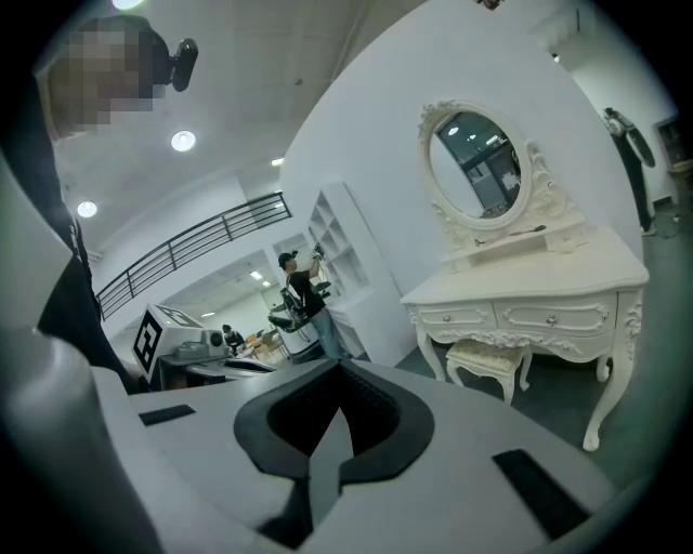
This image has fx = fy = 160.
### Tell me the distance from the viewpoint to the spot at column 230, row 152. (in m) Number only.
2.716

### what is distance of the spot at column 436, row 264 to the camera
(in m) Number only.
1.045

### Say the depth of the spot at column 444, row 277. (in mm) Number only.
852

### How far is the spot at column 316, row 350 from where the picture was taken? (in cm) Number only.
252.5

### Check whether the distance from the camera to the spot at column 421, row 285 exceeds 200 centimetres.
No

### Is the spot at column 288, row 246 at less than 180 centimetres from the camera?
No

